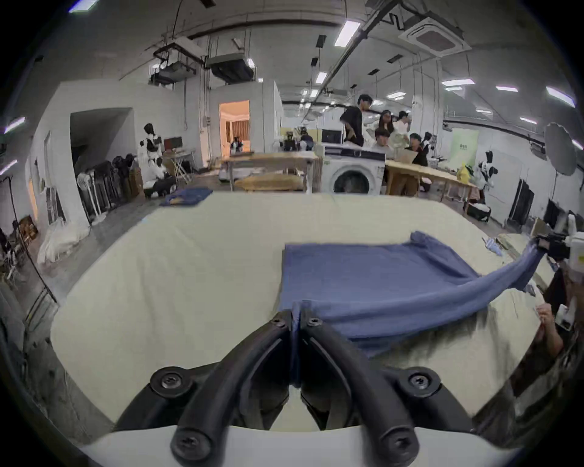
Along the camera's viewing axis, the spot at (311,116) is 6.72 metres out.
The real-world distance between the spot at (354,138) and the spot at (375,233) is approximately 2.07 metres.
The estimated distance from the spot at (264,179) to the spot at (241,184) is 0.30 metres.
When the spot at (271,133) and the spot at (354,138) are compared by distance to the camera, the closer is the spot at (354,138).
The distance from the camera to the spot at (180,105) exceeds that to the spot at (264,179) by 1.99 metres.
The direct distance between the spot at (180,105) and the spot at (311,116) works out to 5.48 metres.
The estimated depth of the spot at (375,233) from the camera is 0.60 metres.
